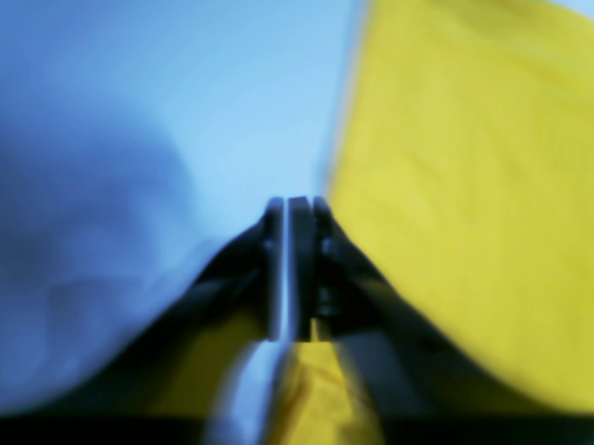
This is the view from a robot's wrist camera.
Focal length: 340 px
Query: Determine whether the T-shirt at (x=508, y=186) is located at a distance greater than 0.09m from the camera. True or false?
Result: true
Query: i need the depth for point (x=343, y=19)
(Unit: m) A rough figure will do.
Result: 0.21m
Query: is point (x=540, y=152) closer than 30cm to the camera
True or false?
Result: true
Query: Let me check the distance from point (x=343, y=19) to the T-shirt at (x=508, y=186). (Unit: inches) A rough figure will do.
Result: 6in
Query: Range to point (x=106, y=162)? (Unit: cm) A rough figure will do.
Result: 20cm
